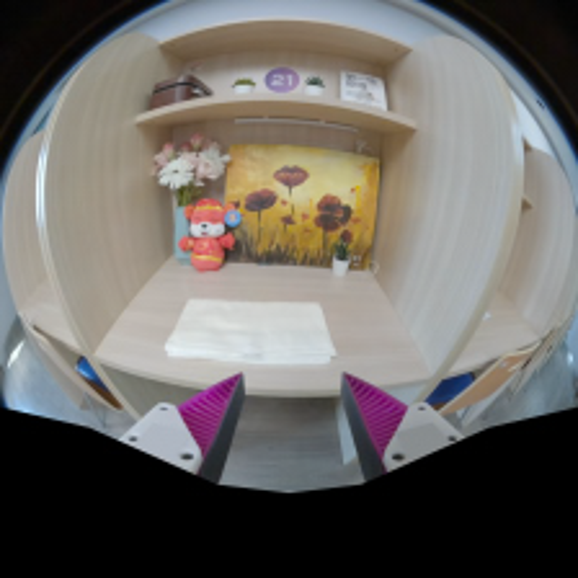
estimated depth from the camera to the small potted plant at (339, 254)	700 millimeters
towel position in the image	(251, 331)
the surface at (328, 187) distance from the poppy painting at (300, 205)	108 millimeters
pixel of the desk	(156, 349)
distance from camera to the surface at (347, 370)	398 millimeters
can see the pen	0
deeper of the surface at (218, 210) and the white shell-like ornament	can't see any white shell-like ornament
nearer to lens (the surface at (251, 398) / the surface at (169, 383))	the surface at (169, 383)
